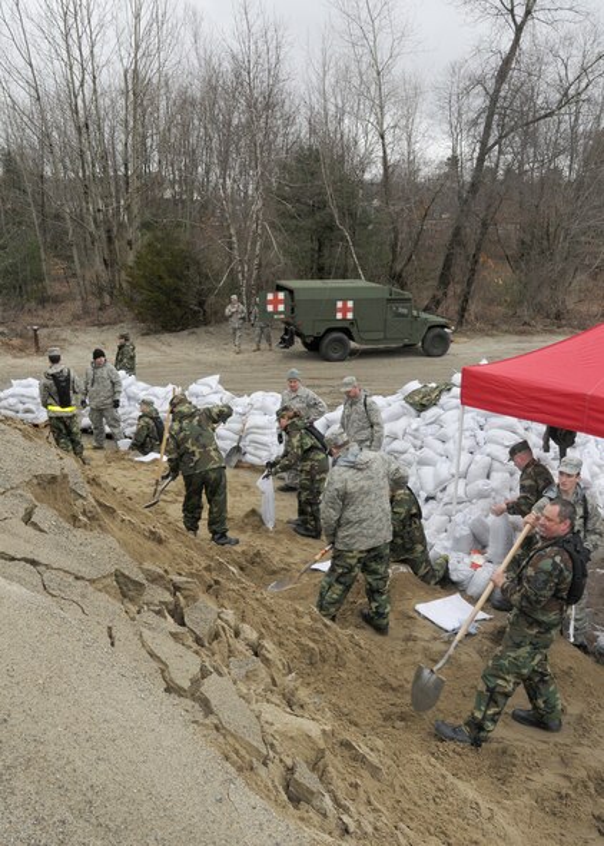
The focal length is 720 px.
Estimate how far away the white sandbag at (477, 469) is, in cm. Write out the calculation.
Opposite edges: (480, 454), (469, 484)
Physical size ≈ 28.8 cm
Size in the image = √((480 - 469)² + (484 - 454)²) = 32 px
Depth = focal length × physical size / size in the image = 720 × 28.8 / 32 = 648.0 cm
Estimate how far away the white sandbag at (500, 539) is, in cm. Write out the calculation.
Opposite edges: (505, 513), (497, 566)
Physical size ≈ 42.2 cm
Size in the image = √((505 - 497)² + (566 - 513)²) = 54 px
Depth = focal length × physical size / size in the image = 720 × 42.2 / 54 = 562.7 cm
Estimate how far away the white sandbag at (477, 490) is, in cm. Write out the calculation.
Opposite edges: (465, 490), (492, 490)
Physical size ≈ 23.5 cm
Size in the image = 492 - 465 = 27 px
Depth = focal length × physical size / size in the image = 720 × 23.5 / 27 = 626.7 cm
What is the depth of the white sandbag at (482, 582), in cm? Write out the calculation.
Opposite edges: (489, 562), (471, 597)
Physical size ≈ 29.9 cm
Size in the image = √((489 - 471)² + (597 - 562)²) = 39 px
Depth = focal length × physical size / size in the image = 720 × 29.9 / 39 = 552.0 cm
